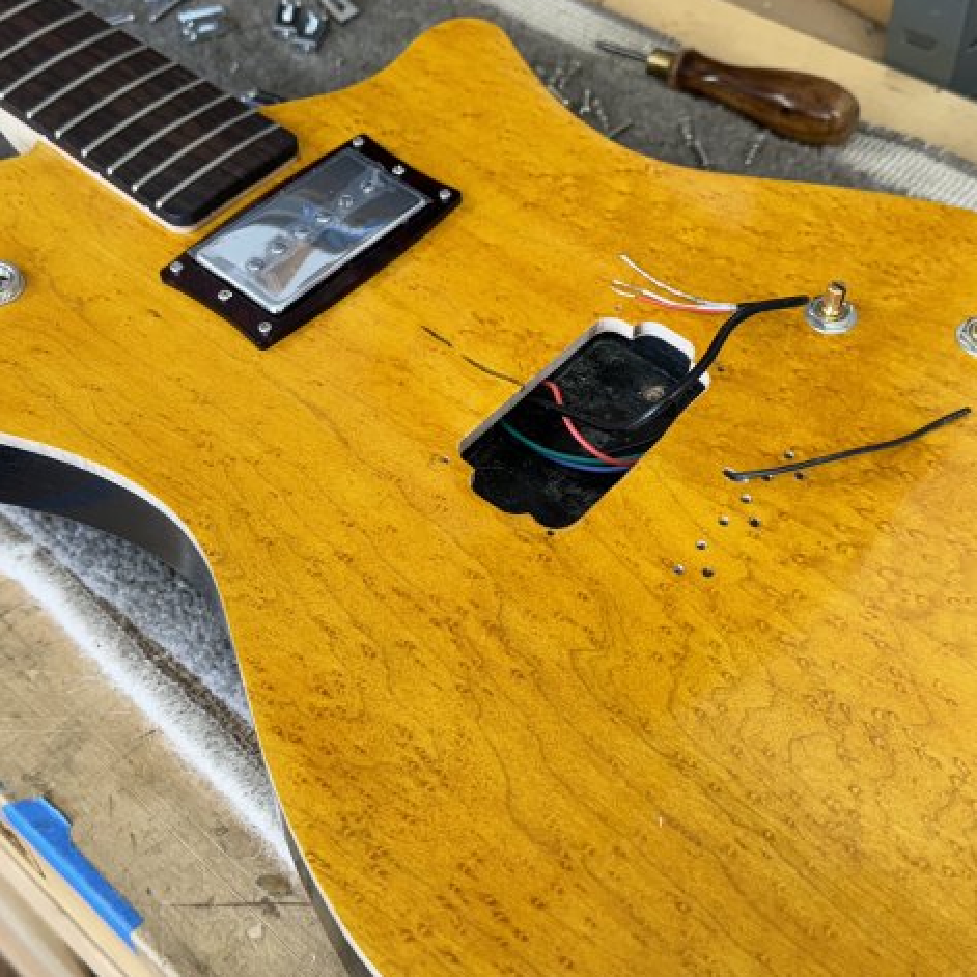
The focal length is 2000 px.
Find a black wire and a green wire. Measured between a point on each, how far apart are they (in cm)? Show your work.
Black wire: pixel (679, 382), depth ≈ 69.8 cm
Green wire: pixel (563, 455), depth ≈ 68.4 cm
Offset in the image plane ≈ 4.8 cm
Depth offset = 69.8 - 68.4 = 1.4 cm
Total distance = sqrt(offset in the image plane^2 + depth offset^2) = sqrt(4.8^2 + 1.4^2) = 5.0 cm
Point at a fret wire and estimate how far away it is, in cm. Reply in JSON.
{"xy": [196, 146], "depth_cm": 76.1}
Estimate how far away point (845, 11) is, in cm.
95.5
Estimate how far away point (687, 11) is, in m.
0.944
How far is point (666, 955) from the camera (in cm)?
55.3
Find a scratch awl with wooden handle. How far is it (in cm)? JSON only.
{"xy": [756, 92], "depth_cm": 86.2}
